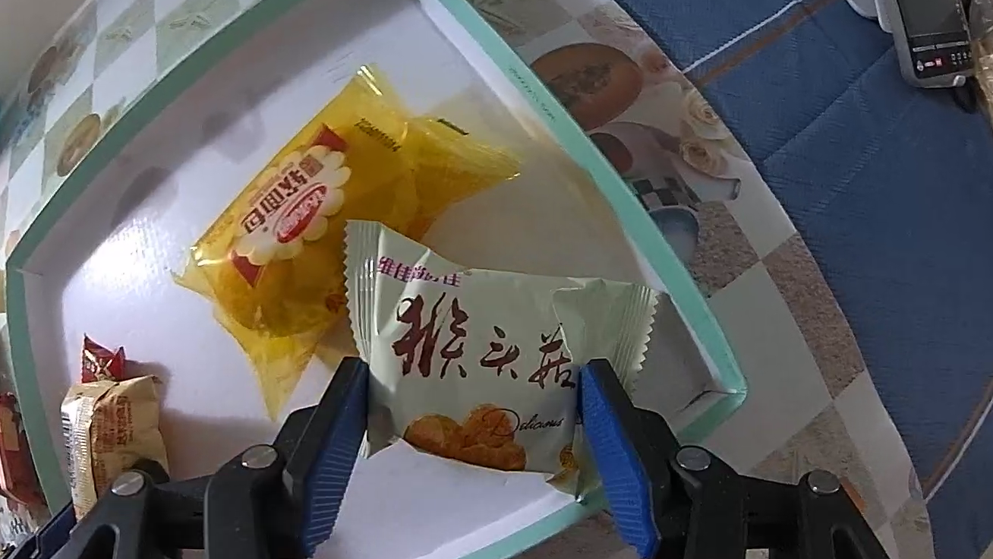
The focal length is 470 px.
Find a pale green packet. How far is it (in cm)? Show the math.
Location: (474, 358)
Opposite edges: (456, 459), (500, 271)
Span in the image = sqrt((500 - 456)^2 + (459 - 271)^2) = 193 px
Real span: about 4.8 cm
Distance from the camera = focal length * real span / span in the image = 470 * 4.8 / 193 = 11.7 cm
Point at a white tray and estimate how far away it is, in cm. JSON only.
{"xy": [95, 262], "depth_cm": 19.0}
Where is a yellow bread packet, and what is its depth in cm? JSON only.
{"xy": [268, 262], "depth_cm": 12.1}
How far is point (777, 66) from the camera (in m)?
0.16
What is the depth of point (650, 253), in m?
0.13
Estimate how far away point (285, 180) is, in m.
0.13
